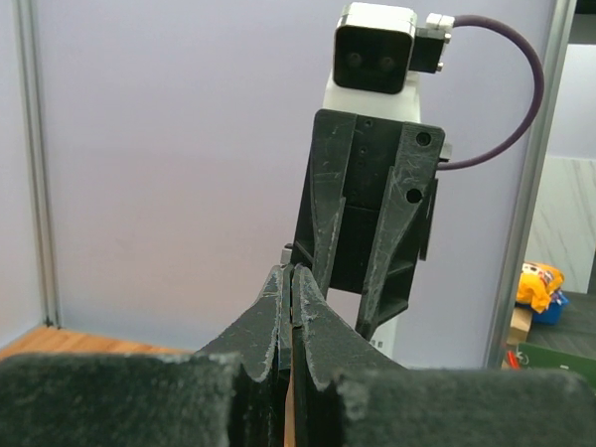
Is the separation between the point at 445,366 and the camera under 720 mm?
Answer:
No.
farther from camera: the point at 419,285 than the point at 579,198?
Answer:
No.
Measure the straight-line distance from the point at 419,285 to the point at 72,12. (in mm) A rough figure will do.
Answer:
900 mm.
